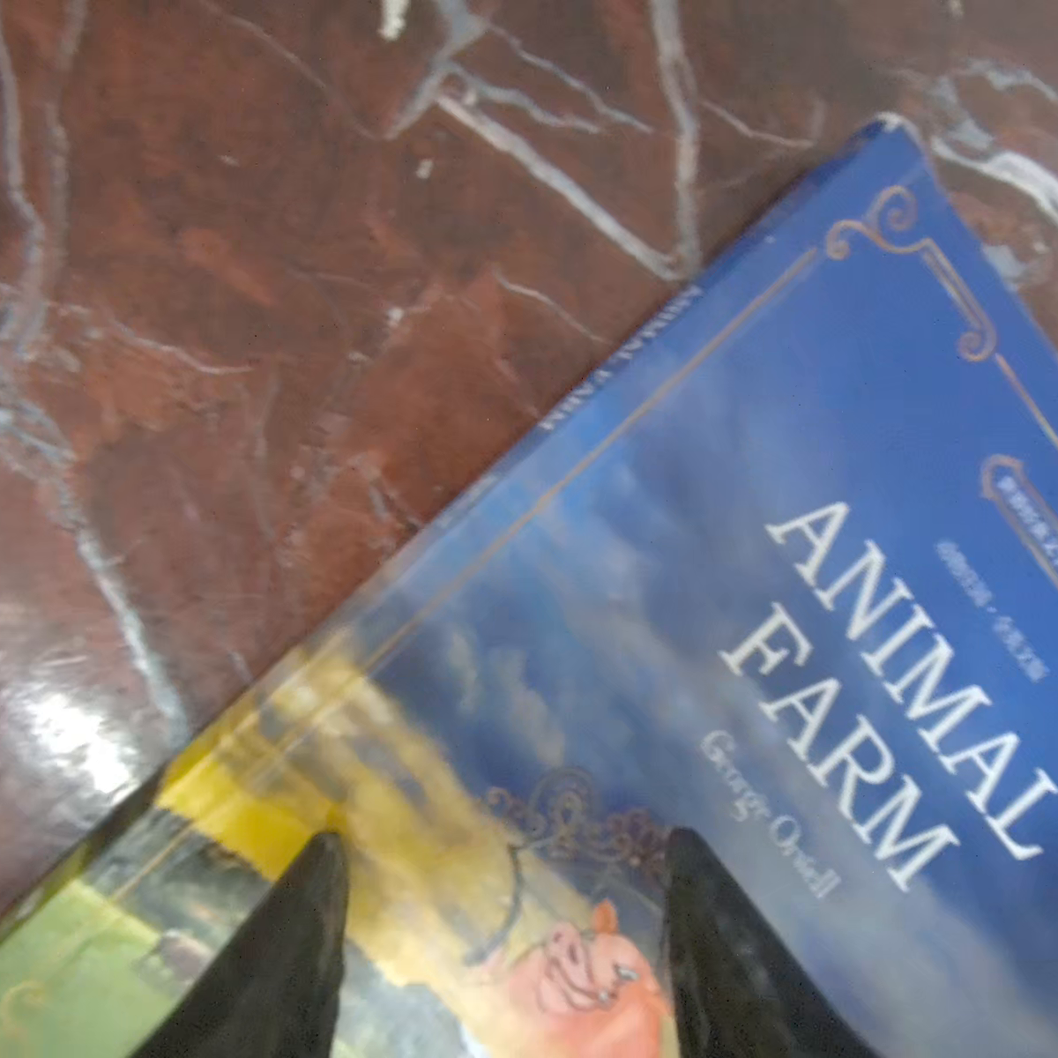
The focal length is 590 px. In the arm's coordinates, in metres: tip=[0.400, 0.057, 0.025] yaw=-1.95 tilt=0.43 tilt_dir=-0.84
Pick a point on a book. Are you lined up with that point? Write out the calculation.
Book: pixel (823, 607)
Where the gripper would land: (502, 847)
Offset right in the picture ≈ 0.056 m
Offset up in the picture ≈ 0.035 m
Picture right, in the arm's axes = (cos(yaw), sin(yaw)) = (cos(-1.95), sin(-1.95)) = (-0.370, -0.929)
Picture up, in the arm's axes = (-sin(yaw), cos(yaw)) = (0.929, -0.370)
Move = offset right × picture right + offset up × picture up = 0.056 × (-0.370, -0.929) + 0.035 × (0.929, -0.370) = (0.012, -0.065) m
New position = tip + move = (0.400, 0.057) + (0.012, -0.065) = (0.412, -0.008) m
Distance to move = √(0.012² + (-0.065)²) = 0.066 m
Lined up (within 0.02 m)? 0.066 ≥ 0.02, so no
